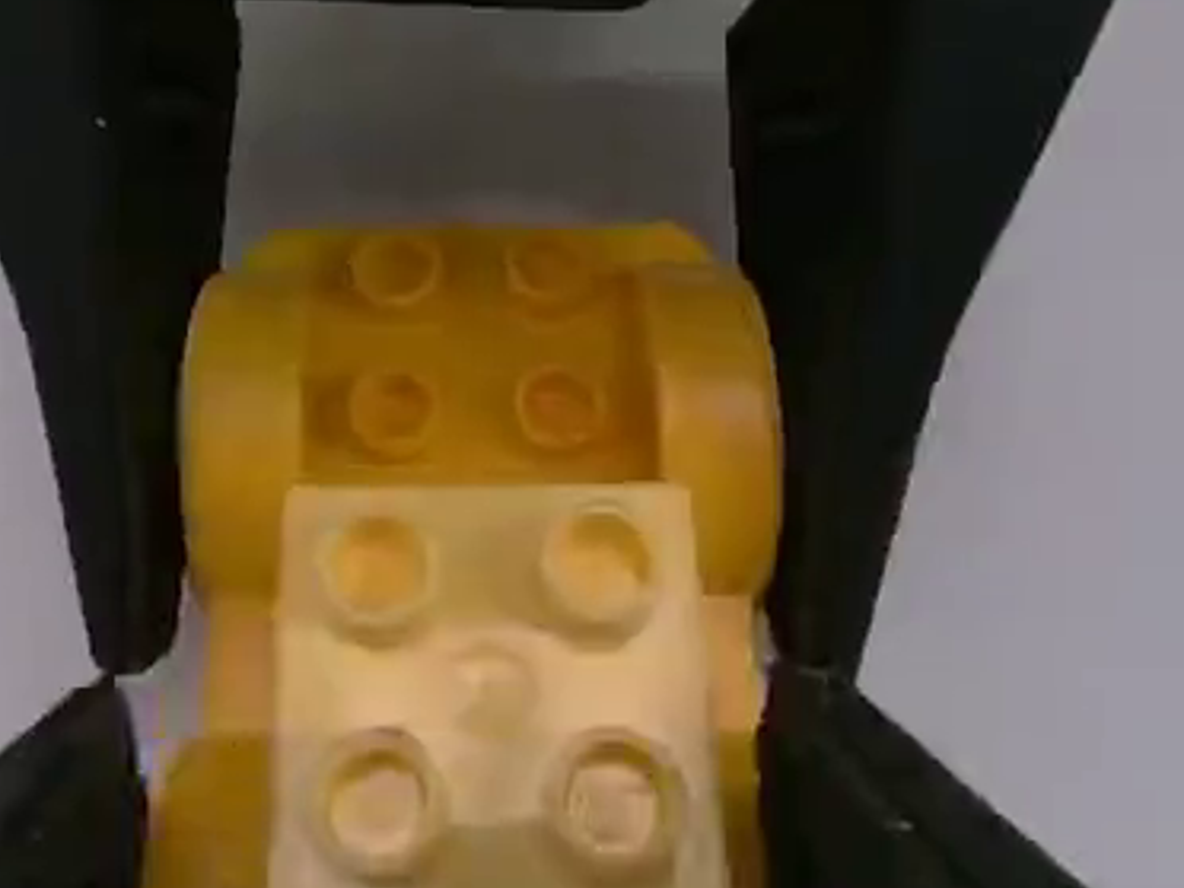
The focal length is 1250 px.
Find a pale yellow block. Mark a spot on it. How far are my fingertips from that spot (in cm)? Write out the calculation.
Where the fingertips would meet: pixel (453, 743), depth ≈ 9.5 cm
Pale yellow block: pixel (491, 612), depth ≈ 9.5 cm
Forward = object depth − fingertip depth = 9.5 − 9.5 = 0.0 cm
Right of the fingertips ≈ 0.3 cm
Down from the fingertips ≈ -1.0 cm
Distance = √(forward² + right² + down²) = √(0.0² + 0.3² + (-1.0)²) = 1.0 cm
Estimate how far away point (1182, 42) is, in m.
0.175
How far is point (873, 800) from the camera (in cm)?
7.2
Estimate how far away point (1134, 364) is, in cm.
15.0
